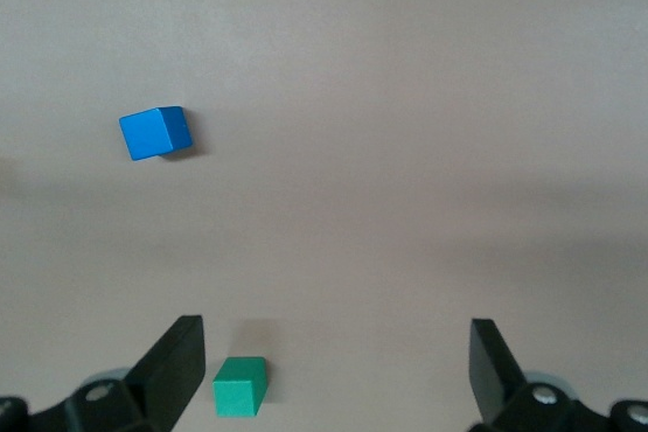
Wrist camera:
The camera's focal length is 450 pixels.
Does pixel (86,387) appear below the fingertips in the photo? Yes.
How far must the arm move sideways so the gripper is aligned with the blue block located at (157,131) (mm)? 222 millimeters left.
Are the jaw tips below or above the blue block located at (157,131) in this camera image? Below.
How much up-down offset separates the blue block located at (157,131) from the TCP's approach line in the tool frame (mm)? 58 millimeters up.
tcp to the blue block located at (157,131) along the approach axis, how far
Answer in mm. 340 millimeters.
